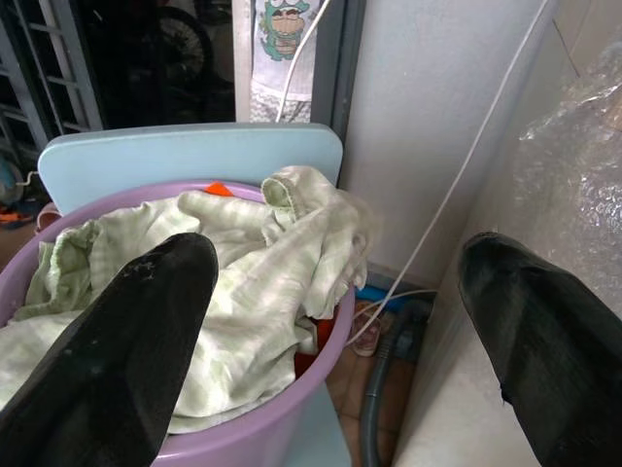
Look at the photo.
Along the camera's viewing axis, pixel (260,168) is 52.5cm out.
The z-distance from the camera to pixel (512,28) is 71.1cm.
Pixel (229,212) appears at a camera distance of 45.1cm.
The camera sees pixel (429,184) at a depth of 92.8cm.
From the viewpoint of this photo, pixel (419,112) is 85.0cm away.
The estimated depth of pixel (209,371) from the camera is 26.9cm.
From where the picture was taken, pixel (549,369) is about 6.9cm away.
